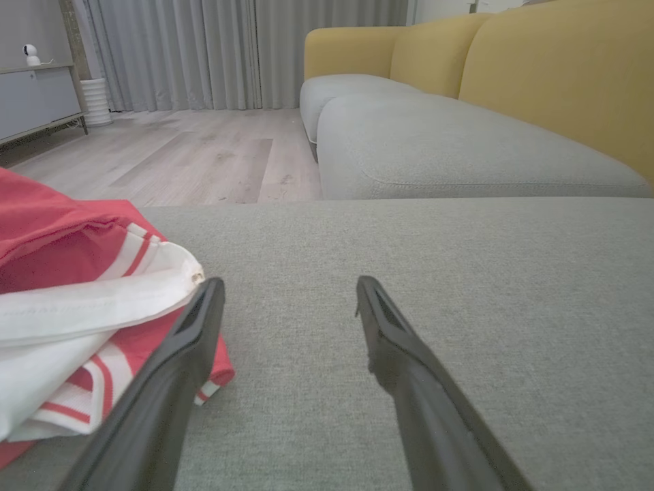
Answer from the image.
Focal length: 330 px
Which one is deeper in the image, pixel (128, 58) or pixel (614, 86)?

pixel (128, 58)

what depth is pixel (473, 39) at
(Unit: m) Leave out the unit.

1.45

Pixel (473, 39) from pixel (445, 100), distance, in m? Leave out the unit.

0.41

